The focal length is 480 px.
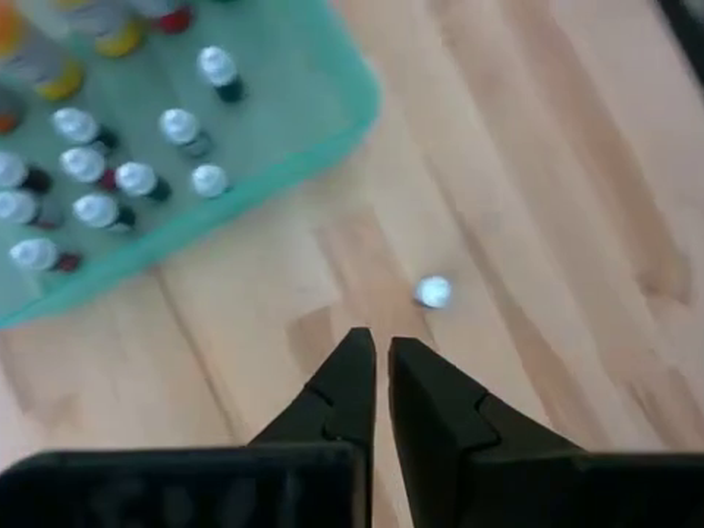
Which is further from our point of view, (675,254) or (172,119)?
(675,254)

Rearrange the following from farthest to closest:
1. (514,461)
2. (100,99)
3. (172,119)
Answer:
1. (100,99)
2. (172,119)
3. (514,461)

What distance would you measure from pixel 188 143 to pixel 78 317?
13.4cm

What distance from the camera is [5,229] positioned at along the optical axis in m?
0.306

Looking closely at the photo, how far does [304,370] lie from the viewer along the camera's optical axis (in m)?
0.303

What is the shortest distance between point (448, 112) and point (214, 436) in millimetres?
261

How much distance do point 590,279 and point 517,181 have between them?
80mm

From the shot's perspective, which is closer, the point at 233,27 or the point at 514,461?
the point at 514,461

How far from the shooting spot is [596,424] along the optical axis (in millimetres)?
303

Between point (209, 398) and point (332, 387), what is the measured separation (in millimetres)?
251

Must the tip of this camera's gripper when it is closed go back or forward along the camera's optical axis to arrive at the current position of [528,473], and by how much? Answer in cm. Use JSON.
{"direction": "back", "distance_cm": 6.4}

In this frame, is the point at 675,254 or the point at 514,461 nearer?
the point at 514,461

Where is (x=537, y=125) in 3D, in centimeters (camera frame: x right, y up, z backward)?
(12.6, 9.4, -32.4)

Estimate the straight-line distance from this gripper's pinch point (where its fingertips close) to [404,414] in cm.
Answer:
2.4

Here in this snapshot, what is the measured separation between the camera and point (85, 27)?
0.930ft

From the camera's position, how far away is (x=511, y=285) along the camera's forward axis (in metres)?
0.310

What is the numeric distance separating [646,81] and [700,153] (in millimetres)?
61

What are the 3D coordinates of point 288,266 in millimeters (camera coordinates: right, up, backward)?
(-42, -2, -308)

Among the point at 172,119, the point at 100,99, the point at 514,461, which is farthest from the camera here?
the point at 100,99

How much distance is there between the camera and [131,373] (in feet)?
0.987

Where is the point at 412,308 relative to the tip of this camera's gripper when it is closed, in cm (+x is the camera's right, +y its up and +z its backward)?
(3.1, -0.9, -19.7)

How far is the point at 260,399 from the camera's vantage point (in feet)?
0.986

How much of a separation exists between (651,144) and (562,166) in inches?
2.51

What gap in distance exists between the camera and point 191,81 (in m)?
0.317

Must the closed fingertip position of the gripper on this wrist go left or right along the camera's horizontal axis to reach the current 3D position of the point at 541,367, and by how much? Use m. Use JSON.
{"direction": "right", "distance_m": 0.114}

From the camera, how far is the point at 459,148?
0.317 meters

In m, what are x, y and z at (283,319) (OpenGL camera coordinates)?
(-0.044, -0.035, -0.305)
